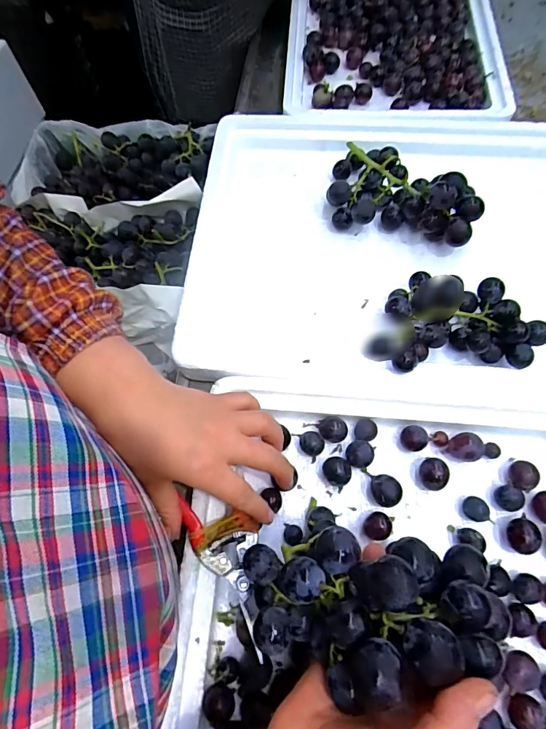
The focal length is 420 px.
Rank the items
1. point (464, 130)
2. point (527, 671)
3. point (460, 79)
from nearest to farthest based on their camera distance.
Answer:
point (527, 671) → point (464, 130) → point (460, 79)

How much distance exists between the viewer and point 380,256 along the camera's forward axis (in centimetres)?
48.9

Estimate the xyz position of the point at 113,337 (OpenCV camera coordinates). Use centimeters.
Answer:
(-11.7, -2.0, 30.5)

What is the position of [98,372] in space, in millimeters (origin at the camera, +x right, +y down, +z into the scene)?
(-120, 5, 287)

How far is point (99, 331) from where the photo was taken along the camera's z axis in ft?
0.972

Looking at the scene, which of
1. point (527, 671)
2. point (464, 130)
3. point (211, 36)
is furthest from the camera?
point (211, 36)

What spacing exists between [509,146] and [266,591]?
0.586 meters

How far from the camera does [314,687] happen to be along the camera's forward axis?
240 millimetres

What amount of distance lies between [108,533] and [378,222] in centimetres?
44.4

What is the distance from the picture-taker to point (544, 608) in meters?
0.346

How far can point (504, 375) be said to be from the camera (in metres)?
0.404

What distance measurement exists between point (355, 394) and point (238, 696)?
26.5cm

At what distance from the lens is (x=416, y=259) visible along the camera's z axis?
19.12 inches

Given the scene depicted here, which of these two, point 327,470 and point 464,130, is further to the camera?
point 464,130

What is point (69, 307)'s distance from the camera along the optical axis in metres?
0.288

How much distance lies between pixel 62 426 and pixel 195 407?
0.123 metres

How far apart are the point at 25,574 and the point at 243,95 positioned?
69.4cm

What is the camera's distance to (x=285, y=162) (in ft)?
1.805

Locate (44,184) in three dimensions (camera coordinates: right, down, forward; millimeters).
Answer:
(-382, -300, 697)

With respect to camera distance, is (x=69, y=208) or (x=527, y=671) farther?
(x=69, y=208)

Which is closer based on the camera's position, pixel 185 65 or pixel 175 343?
pixel 175 343

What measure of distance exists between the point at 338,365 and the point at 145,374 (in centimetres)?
19.4

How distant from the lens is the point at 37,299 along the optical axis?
0.907 feet
